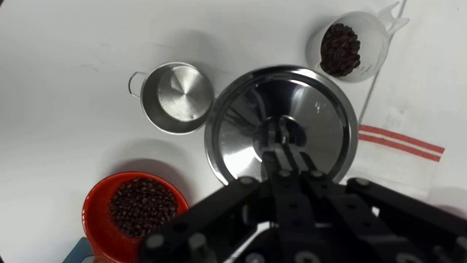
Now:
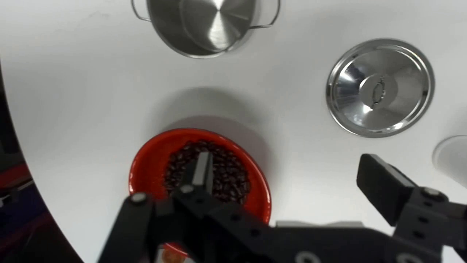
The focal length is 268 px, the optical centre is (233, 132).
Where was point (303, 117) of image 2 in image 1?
hidden
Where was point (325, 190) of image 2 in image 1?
hidden
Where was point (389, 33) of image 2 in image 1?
hidden
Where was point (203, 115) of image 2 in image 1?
[152, 160]
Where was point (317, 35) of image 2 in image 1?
hidden
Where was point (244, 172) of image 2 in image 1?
[176, 205]
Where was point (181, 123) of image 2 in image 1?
[132, 161]
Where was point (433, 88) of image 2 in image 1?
hidden
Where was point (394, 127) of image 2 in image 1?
hidden
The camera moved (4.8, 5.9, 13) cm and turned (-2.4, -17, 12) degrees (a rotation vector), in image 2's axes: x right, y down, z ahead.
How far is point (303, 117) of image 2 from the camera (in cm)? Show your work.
Match in image 1: hidden, so can't triangulate
Estimated depth ≈ 30.5 cm
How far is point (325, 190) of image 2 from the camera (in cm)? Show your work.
Match in image 1: hidden, so can't triangulate
Estimated depth ≈ 32.9 cm
